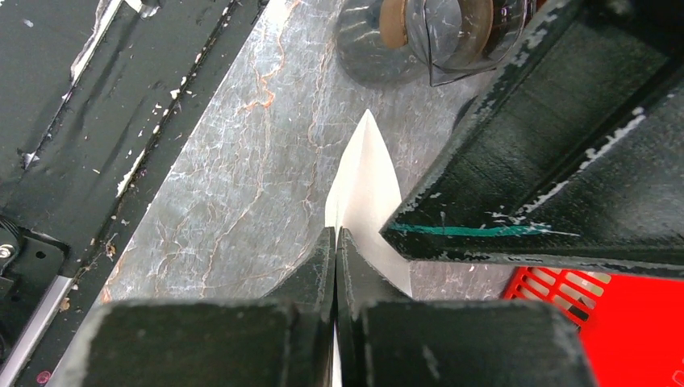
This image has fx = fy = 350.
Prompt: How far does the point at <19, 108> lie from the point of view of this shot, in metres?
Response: The depth is 0.239 m.

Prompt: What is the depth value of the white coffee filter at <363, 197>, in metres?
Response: Looks like 0.134 m.

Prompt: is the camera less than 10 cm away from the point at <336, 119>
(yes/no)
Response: no

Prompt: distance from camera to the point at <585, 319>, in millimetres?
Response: The point at <585, 319> sits about 353 mm away.

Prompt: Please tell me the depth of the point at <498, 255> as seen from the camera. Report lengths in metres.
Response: Somewhere near 0.088 m.

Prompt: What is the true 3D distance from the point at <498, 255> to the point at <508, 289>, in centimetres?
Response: Approximately 41.8 cm.

